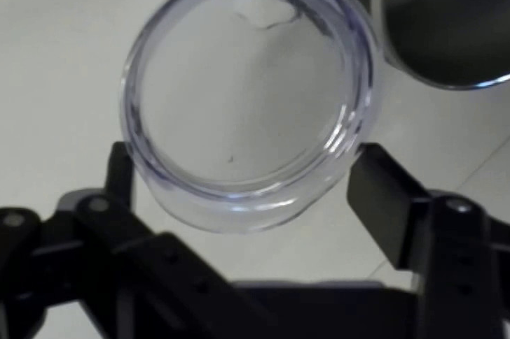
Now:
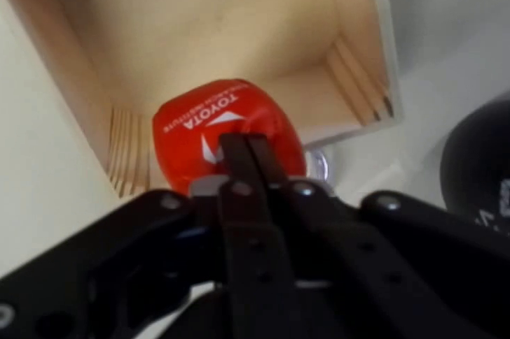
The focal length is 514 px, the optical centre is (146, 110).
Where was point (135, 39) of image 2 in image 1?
out of view
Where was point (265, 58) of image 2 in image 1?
out of view
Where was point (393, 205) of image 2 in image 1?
on the gripper
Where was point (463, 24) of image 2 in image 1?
out of view
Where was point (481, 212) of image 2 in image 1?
out of view
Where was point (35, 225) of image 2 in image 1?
out of view
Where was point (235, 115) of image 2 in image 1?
moved
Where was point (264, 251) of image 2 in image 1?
on the gripper
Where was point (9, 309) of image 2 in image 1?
on the gripper
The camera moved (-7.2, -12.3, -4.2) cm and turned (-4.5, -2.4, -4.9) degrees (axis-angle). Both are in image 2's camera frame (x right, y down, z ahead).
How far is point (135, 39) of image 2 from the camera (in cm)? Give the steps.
Match in image 1: out of view, so can't triangulate
Depth ≈ 25.7 cm
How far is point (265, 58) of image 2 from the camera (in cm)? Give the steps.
Match in image 1: out of view, so can't triangulate
Depth ≈ 26.3 cm
